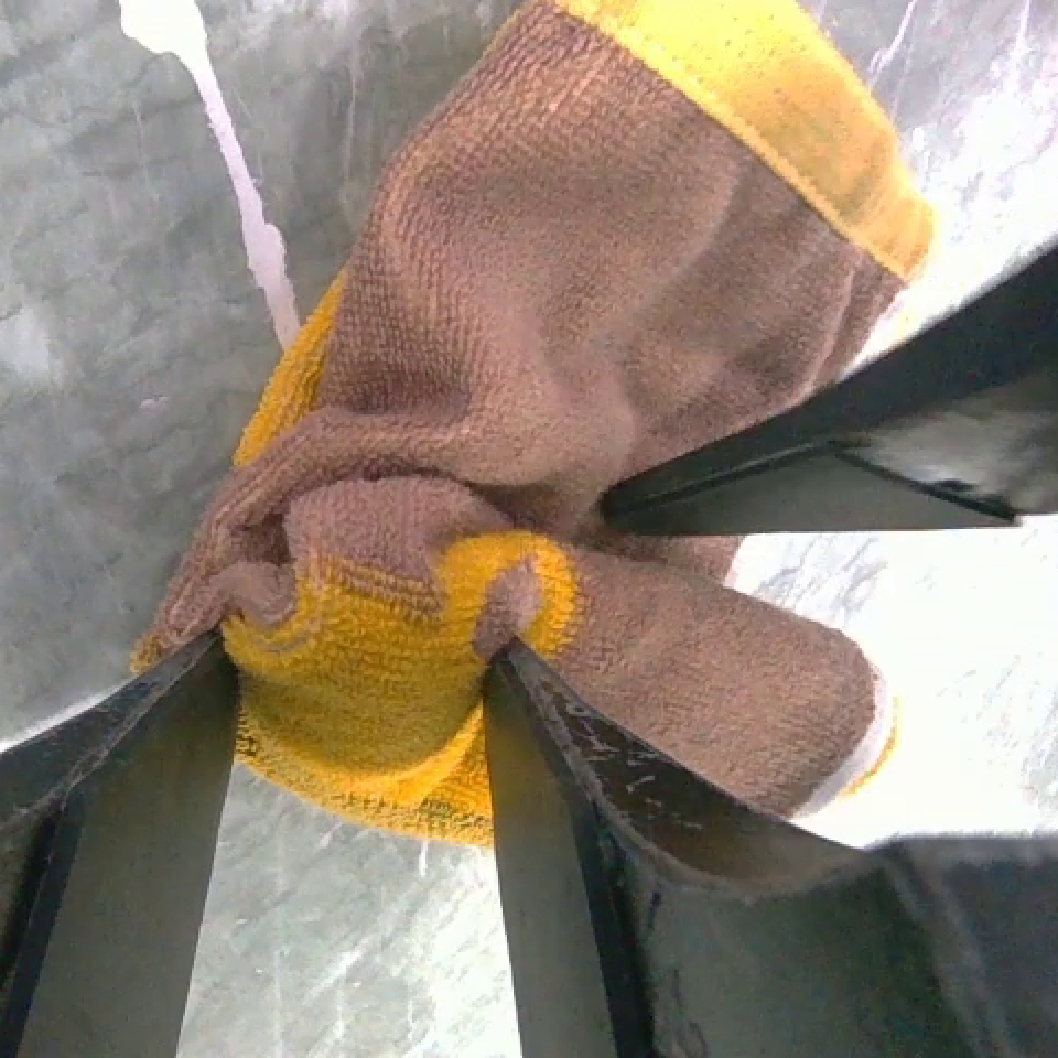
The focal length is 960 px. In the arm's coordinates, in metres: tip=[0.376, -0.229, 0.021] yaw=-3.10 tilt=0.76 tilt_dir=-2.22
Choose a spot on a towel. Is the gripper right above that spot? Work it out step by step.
Towel: at (644, 241)
Going straight down, the gripper lands at: (353, 646)
Offset right in the picture ≈ 0.045 m
Offset up in the picture ≈ 0.060 m
Picture right, in the arm's axes = (cos(yaw), sin(yaw)) = (cos(-3.10), sin(-3.10)) = (-0.999, -0.042)
Picture up, in the arm's axes = (-sin(yaw), cos(yaw)) = (0.042, -0.999)
Move = offset right × picture right + offset up × picture up = 0.045 × (-0.999, -0.042) + 0.060 × (0.042, -0.999) = (-0.042, -0.062) m
New position = tip + move = (0.376, -0.229) + (-0.042, -0.062) = (0.334, -0.291) m
Length of the move = √((-0.042)² + (-0.062)²) = 0.075 m
Lined up (within 0.02 m)? 0.075 ≥ 0.02, so no
